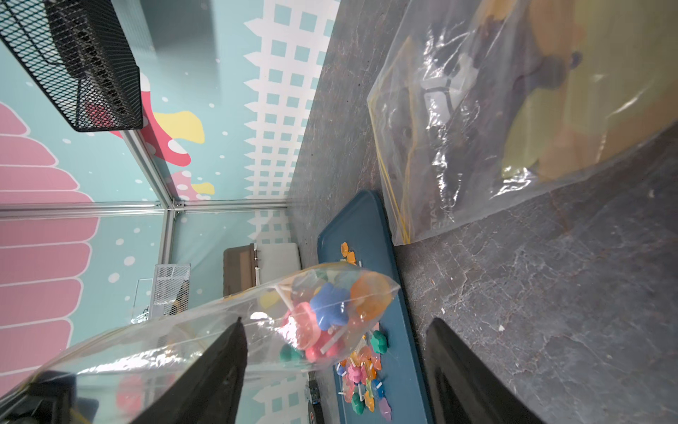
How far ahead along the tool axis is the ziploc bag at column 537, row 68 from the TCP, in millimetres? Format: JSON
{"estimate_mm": 103}

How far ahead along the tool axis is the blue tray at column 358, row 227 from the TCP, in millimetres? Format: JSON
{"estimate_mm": 246}

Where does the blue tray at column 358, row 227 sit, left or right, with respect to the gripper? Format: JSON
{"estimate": "right"}

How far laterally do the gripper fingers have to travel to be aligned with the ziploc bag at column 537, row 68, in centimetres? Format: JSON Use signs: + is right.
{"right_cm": 12.4}

